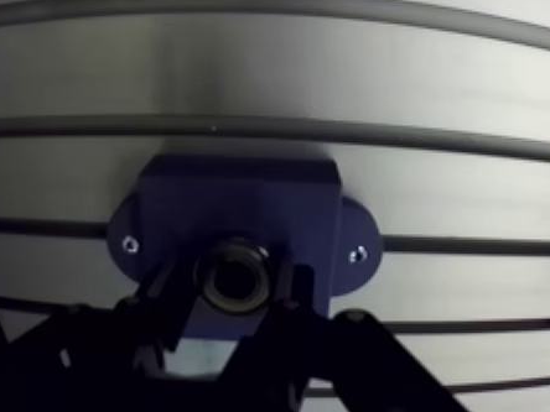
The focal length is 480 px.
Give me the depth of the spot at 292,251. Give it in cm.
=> 18.2 centimeters
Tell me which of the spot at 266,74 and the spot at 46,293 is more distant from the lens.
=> the spot at 46,293
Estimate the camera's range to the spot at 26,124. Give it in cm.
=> 19.5 centimeters
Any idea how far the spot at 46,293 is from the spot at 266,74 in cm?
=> 16.1 centimeters
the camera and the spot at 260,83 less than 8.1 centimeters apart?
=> nope
